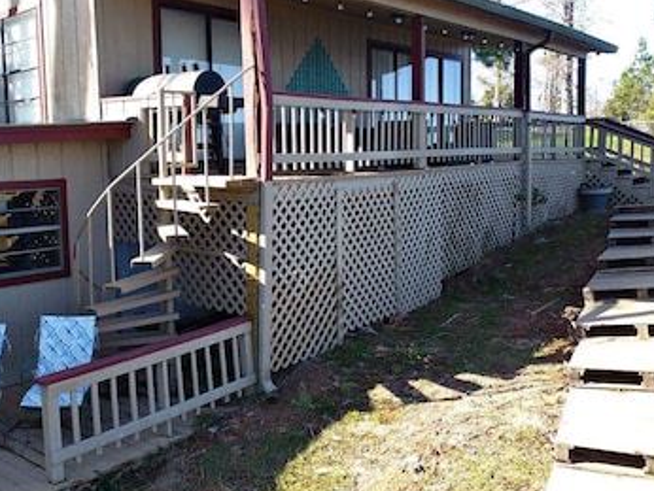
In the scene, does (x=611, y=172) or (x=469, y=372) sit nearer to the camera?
(x=469, y=372)

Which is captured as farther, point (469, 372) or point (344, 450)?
point (469, 372)

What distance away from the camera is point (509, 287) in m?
9.76

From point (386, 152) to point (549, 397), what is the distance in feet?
12.3

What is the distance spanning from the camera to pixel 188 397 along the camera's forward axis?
664 cm

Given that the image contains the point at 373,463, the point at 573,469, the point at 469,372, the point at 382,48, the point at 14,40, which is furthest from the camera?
the point at 382,48

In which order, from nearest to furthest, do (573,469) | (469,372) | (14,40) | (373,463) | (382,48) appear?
(573,469)
(373,463)
(469,372)
(14,40)
(382,48)

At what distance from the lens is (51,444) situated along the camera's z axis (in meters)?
4.89

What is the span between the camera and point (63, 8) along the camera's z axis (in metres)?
7.72

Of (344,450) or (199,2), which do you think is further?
(199,2)

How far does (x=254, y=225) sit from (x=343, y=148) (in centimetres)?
246

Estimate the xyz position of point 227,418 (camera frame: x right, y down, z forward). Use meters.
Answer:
(-0.89, 1.54, 6.17)

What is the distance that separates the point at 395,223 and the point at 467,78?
326 inches

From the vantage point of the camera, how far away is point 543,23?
40.3 feet

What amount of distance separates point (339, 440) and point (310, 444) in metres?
0.23

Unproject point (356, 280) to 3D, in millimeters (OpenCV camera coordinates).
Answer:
(309, 393, 7984)

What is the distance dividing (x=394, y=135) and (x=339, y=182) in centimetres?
191

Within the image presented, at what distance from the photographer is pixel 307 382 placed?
264 inches

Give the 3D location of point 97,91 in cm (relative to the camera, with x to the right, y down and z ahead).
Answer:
(-260, -175, 763)

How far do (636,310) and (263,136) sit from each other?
390 centimetres

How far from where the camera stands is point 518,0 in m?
32.1

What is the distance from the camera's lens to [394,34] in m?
13.3

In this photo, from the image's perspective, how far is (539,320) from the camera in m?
8.22
